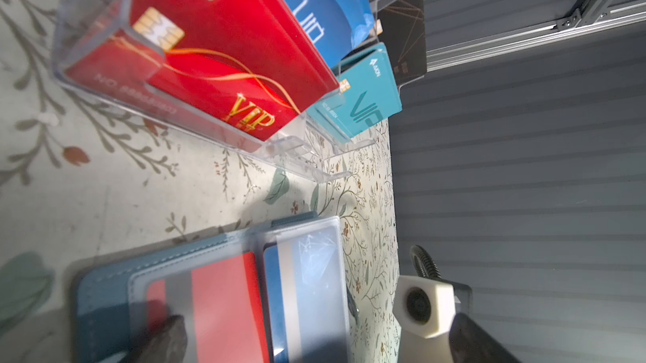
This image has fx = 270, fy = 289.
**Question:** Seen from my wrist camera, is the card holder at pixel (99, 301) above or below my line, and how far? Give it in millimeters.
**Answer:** In the wrist camera image, the vertical offset of the card holder at pixel (99, 301) from the gripper's pointing line is 21 mm up.

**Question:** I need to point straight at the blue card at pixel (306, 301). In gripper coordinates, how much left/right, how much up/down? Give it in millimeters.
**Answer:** The in-plane displacement from the gripper axis to the blue card at pixel (306, 301) amounts to 4 mm left and 34 mm down.

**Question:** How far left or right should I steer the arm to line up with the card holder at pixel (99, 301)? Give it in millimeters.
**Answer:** With respect to the gripper tips, the lateral displacement of the card holder at pixel (99, 301) is 64 mm left.

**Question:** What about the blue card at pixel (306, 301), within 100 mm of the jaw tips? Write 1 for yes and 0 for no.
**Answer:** 1

